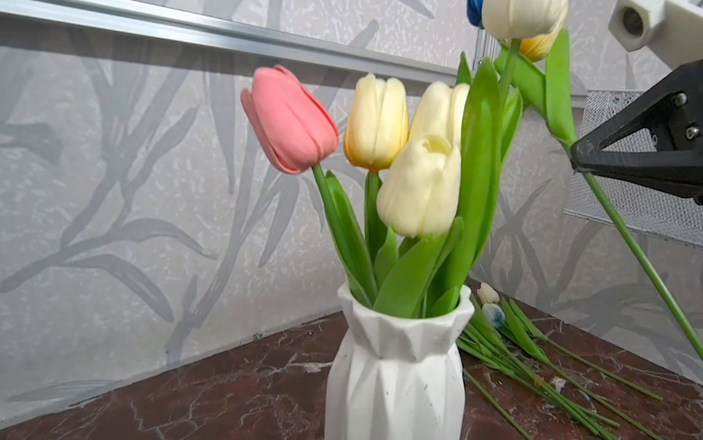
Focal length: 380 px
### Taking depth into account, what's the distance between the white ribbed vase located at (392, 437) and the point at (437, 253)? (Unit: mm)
85 mm

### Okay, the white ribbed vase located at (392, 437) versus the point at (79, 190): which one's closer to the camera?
the white ribbed vase located at (392, 437)

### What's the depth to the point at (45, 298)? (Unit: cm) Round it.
47 cm

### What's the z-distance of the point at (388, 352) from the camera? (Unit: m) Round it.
0.18 m

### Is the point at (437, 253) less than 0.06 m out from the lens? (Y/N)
N

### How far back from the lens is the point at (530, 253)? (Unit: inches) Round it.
30 in

